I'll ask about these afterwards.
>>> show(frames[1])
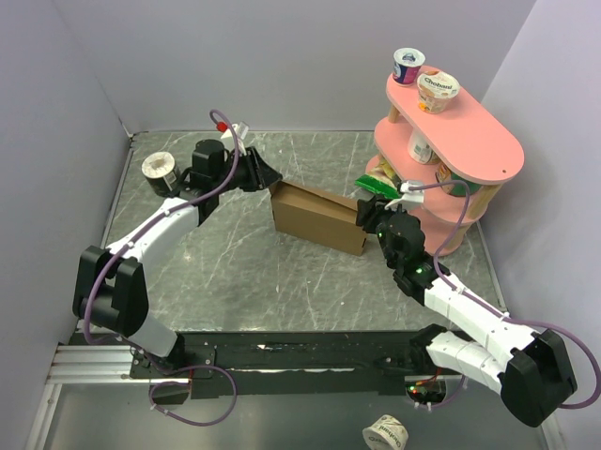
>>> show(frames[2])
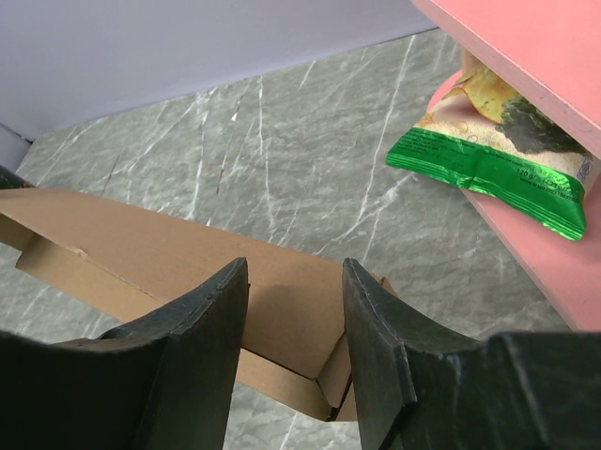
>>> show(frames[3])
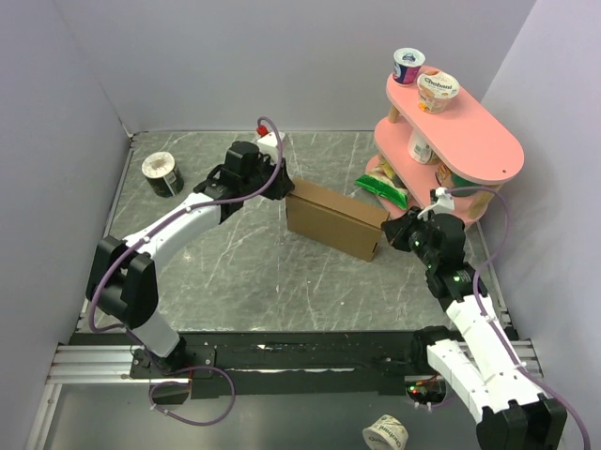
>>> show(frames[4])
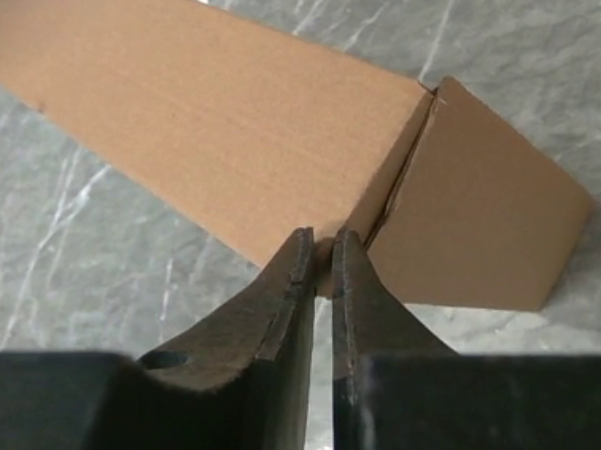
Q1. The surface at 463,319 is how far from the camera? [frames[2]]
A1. Around 31.3 cm.

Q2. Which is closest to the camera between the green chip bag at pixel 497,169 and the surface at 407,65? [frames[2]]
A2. The green chip bag at pixel 497,169.

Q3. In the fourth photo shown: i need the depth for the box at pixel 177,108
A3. Around 19.2 cm.

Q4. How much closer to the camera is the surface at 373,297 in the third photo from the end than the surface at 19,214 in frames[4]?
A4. 48.1 cm.

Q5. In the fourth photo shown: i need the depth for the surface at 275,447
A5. Around 7.4 cm.

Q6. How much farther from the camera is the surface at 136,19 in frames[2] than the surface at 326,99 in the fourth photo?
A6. 39.5 cm.

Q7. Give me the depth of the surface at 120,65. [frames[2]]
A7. Around 63.3 cm.

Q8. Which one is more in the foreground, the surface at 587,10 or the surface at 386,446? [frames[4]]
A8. The surface at 386,446.

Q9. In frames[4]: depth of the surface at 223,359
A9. Around 7.7 cm.

